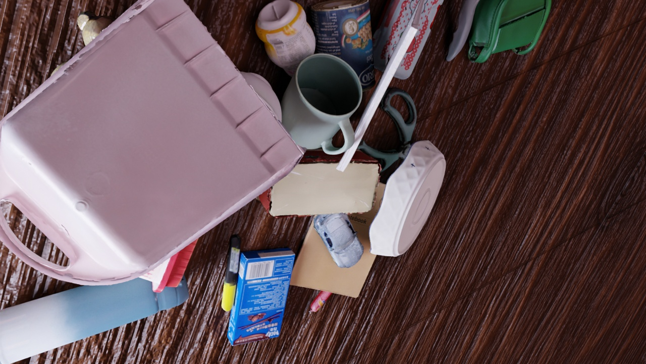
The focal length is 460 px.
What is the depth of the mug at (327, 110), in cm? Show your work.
Endpoints: (328, 54), (328, 154)
True size ≈ 12.5 cm
Size in pixels = 154 − 54 = 100 px
Distance = focal length × true size ÷ size in pixels = 460 × 12.5 ÷ 100 = 57.5 cm
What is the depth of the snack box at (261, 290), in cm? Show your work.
Endpoints: (267, 249), (252, 341)
True size ≈ 14.8 cm
Size in pixels = √((267 − 252)² + (341 − 249)²) = 93 px
Distance = focal length × true size ÷ size in pixels = 460 × 14.8 ÷ 93 = 73.2 cm
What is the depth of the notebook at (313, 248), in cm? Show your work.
Endpoints: (379, 182), (356, 297)
True size ≈ 19.7 cm
Size in pixels = √((379 − 356)² + (297 − 182)²) = 117 px
Distance = focal length × true size ÷ size in pixels = 460 × 19.7 ÷ 117 = 77.5 cm
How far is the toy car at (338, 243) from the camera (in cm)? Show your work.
Endpoints: (322, 214), (352, 266)
True size ≈ 9.6 cm
Size in pixels = √((352 − 322)² + (266 − 214)²) = 60 px
Distance = focal length × true size ÷ size in pixels = 460 × 9.6 ÷ 60 = 73.6 cm
